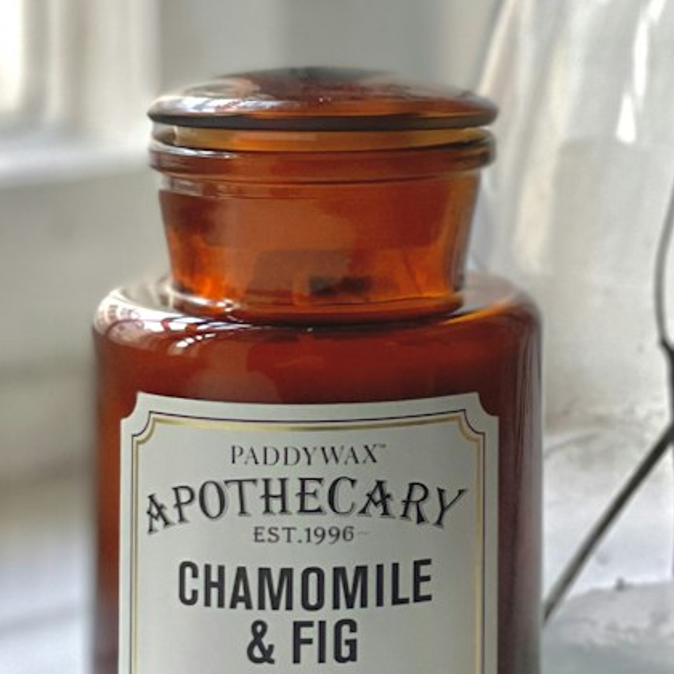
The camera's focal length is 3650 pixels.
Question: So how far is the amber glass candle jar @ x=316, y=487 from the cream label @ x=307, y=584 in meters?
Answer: 0.017 metres

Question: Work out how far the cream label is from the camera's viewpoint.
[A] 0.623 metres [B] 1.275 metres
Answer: A

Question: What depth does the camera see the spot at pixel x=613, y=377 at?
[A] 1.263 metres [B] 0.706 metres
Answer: B

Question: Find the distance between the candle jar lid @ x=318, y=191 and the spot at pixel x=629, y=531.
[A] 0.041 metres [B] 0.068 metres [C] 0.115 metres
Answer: C

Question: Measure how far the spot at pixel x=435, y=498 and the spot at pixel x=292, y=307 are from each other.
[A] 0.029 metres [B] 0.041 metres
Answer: B

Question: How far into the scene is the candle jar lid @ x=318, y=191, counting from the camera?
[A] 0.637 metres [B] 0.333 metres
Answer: A

